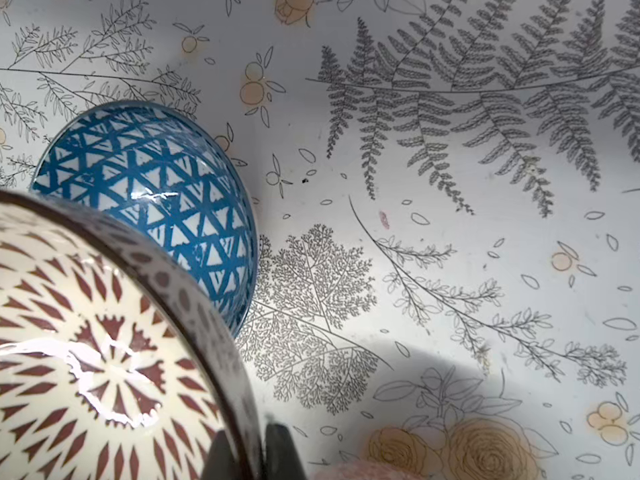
[request] Work out how far the surface at <511, 443> is from the camera's viewpoint.
(1) 437 mm
(2) 232 mm
[reply] (2)
[request] Work out how far the surface at <46, 274> is from the camera's viewpoint.
(1) 1089 mm
(2) 123 mm
(3) 526 mm
(4) 255 mm
[reply] (2)
[request] Work out how far the surface at <600, 162> is from the camera's viewpoint.
(1) 114 mm
(2) 206 mm
[reply] (2)
[request] Work out how far the surface at <538, 391> is from the camera's viewpoint.
(1) 1070 mm
(2) 226 mm
(3) 637 mm
(4) 380 mm
[reply] (2)
[request] Work out how far the surface at <571, 64> is from the camera's viewpoint.
(1) 201 mm
(2) 102 mm
[reply] (1)
[request] Work out how far the surface at <268, 397> is from the camera's viewpoint.
(1) 490 mm
(2) 178 mm
(3) 249 mm
(4) 350 mm
[reply] (3)
[request] Please verify whether the lens is less than 500 mm from the surface at <551, 139>.
(1) Yes
(2) No
[reply] (1)
